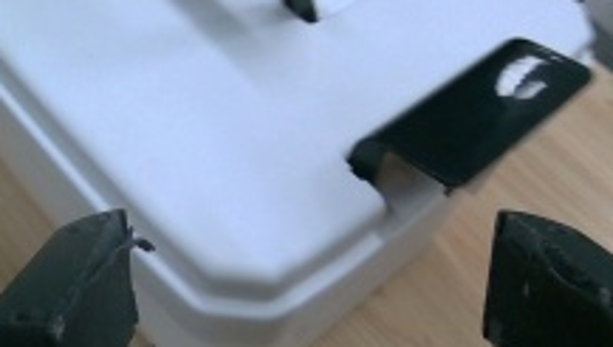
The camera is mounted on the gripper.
Of the two, point (x=80, y=105) and point (x=594, y=173), which one is farther back?

point (x=594, y=173)

What is the distance between point (x=252, y=32) and point (x=57, y=210), measured point to point? Use millimetres. A rough figure will do. Digits only.

129

For this image, determine the depth of point (x=57, y=210). Use millimetres. A rough figure will do. Digits only.

263

Say which is nearer to the lens: point (x=252, y=32) or point (x=168, y=238).

point (x=168, y=238)

I'd like the distance from the camera to point (x=312, y=139). Use millimetres. A rough figure will do. Digits only.

174

How far does point (x=207, y=193) lie from the point of view of this shot? Use millimetres. A rough figure will do. Digits only.

157

